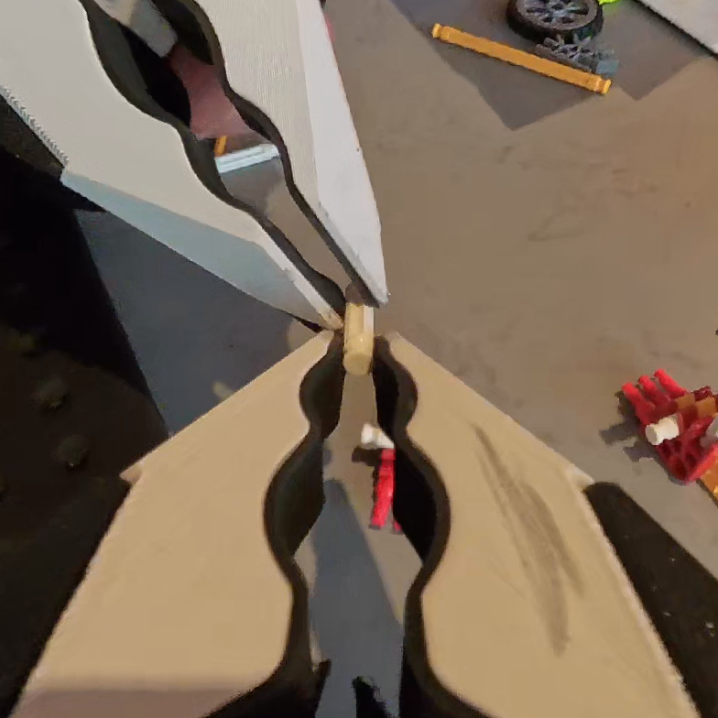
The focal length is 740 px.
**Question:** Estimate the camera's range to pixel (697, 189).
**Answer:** roughly 29.9 centimeters

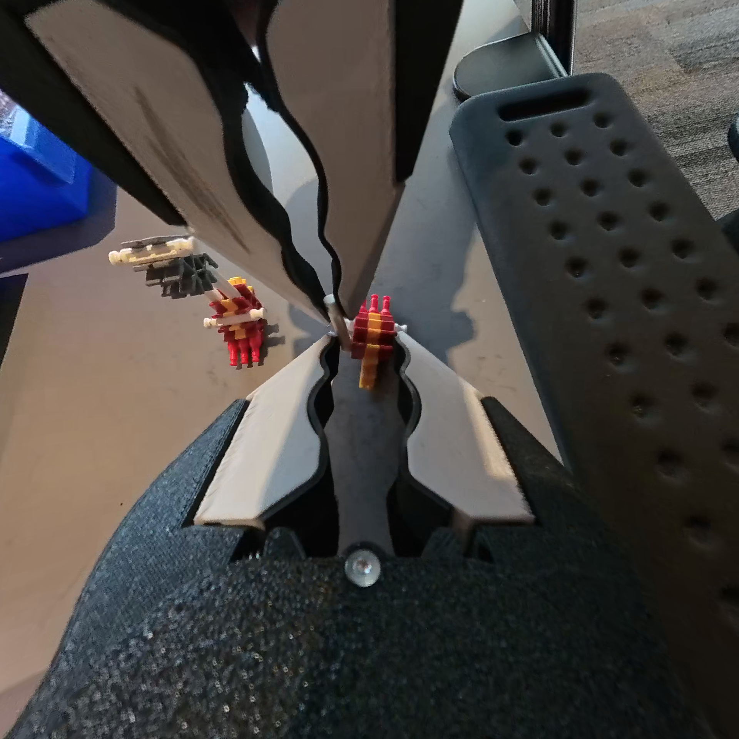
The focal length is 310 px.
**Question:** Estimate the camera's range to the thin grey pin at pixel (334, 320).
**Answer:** roughly 12.9 centimeters

